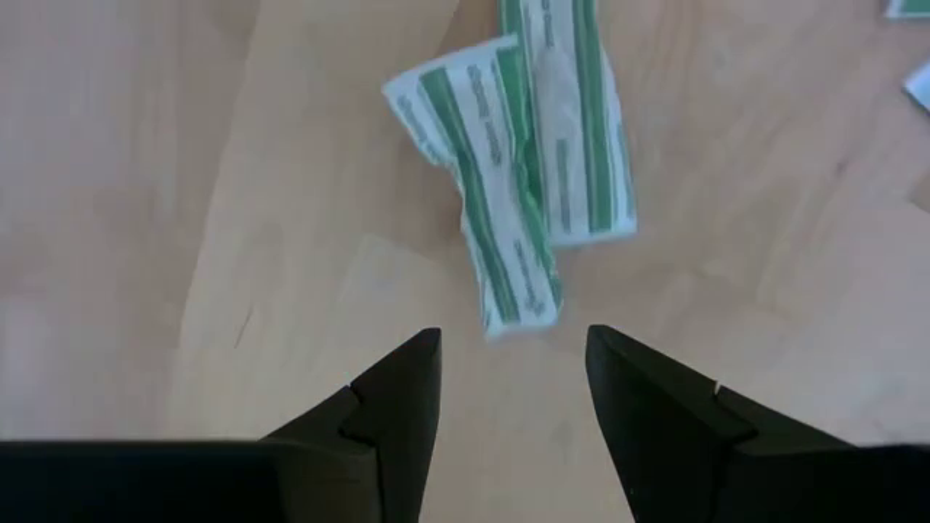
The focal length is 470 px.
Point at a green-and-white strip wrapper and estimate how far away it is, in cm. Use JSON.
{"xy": [459, 99], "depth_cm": 12.7}
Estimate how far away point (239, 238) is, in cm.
15.0
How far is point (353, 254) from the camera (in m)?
0.151
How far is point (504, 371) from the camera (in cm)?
16.9
